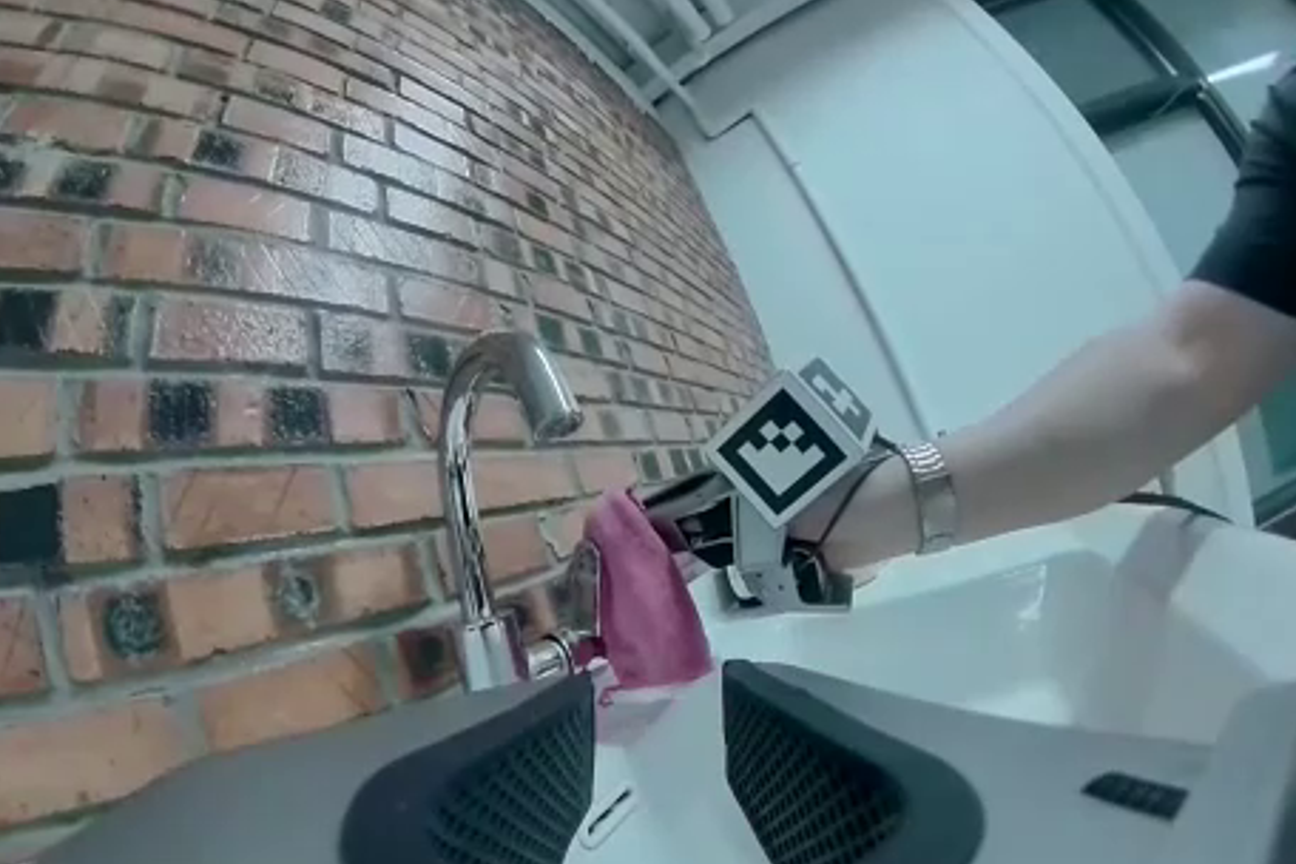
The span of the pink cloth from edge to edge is 5.9 centimeters.
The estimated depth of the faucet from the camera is 24.1 centimeters.
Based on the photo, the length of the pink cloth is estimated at 13.3 centimeters.
